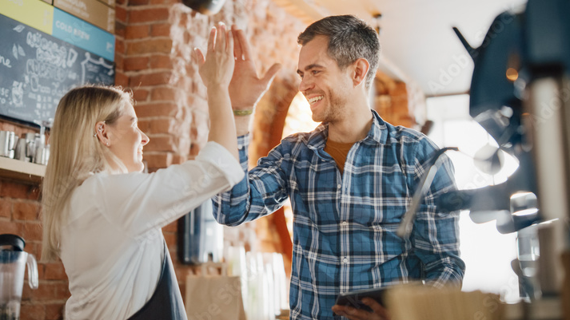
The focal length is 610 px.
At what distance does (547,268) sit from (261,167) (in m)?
1.12

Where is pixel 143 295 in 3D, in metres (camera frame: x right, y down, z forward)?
(-0.31, 0.29, 1.30)

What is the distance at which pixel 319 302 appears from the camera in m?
1.51

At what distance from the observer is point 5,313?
215cm

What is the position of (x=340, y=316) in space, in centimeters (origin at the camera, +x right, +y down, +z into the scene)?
(13, 38, 147)

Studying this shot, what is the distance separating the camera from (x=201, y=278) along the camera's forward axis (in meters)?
2.79

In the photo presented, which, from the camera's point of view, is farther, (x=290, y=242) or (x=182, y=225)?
(x=290, y=242)

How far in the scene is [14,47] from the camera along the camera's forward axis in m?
2.45

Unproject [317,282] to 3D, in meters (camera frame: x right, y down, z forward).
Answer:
(0.08, 0.31, 1.53)

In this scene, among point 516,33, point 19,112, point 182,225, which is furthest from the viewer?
point 182,225

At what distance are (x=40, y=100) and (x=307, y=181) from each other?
146 centimetres

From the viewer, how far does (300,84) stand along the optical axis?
1.82 meters

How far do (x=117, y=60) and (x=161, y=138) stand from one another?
1.64 ft

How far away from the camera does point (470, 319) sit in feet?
2.12

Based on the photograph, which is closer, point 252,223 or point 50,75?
point 50,75

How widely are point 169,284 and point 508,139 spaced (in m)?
0.83

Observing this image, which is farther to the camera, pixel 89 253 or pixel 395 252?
pixel 395 252

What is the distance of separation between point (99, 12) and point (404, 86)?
4153mm

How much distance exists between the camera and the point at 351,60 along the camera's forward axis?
1774mm

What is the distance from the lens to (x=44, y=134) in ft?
7.98

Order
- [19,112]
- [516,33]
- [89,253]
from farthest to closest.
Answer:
[19,112], [89,253], [516,33]

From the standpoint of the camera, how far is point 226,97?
136 cm

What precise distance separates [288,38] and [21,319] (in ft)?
9.87
